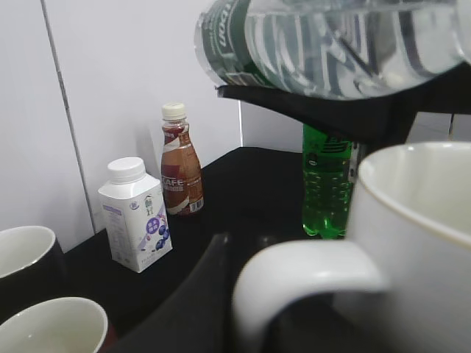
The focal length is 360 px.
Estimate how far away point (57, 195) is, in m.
0.450
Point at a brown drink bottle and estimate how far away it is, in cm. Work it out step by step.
Position in the image: (182, 161)
Opposite edges: (173, 104), (185, 215)
Span in the image = √((185 − 173)² + (215 − 104)²) = 112 px
Actual span ≈ 16.0 cm
Depth = focal length × actual span / span in the image = 360 × 16.0 / 112 = 51.4 cm
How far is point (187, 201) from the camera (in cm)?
52.4
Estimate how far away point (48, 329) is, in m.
0.264
